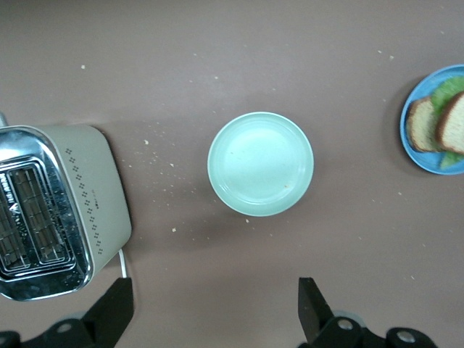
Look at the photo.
Determine the physical width of the plate at (259, 156). I need it in metres.
It's about 0.198 m across.

Tell me the distance from the viewpoint to the toaster. I need it in metres.
About 0.384 m.

